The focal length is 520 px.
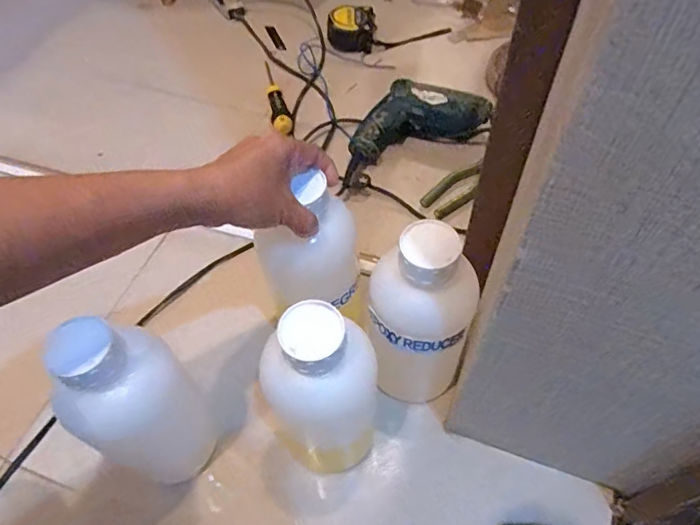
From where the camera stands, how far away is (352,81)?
0.934 metres

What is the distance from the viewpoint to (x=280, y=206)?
38.3cm

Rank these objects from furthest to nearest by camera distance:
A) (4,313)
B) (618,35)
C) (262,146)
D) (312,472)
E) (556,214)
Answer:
(4,313)
(312,472)
(262,146)
(556,214)
(618,35)

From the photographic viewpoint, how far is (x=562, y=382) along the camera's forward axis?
388mm

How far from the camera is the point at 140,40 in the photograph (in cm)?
103.6

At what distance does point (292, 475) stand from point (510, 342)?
0.284m

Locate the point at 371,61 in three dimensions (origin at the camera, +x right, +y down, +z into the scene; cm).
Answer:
(4.0, -37.1, 96.5)

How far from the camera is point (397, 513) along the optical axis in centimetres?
50.3

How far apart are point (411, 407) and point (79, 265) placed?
0.365 m

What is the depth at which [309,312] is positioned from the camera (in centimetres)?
37.2

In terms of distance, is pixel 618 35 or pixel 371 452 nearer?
pixel 618 35

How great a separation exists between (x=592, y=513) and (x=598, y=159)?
0.417 m

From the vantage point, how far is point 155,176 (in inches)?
12.83

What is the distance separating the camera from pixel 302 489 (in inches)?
20.41

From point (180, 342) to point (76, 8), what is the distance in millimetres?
928

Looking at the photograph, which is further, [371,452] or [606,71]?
[371,452]

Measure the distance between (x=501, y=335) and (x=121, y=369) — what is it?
27.3cm

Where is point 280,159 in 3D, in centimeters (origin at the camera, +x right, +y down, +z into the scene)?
(-5.1, -7.6, 38.4)

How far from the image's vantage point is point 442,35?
101.0 cm

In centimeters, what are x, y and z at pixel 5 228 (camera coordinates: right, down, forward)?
(-18.6, -1.8, 28.1)

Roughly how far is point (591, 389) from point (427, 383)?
20.5cm

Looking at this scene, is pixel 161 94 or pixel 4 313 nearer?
pixel 4 313

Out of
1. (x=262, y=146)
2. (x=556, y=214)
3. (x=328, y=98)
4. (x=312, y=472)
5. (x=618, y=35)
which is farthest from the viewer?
(x=328, y=98)
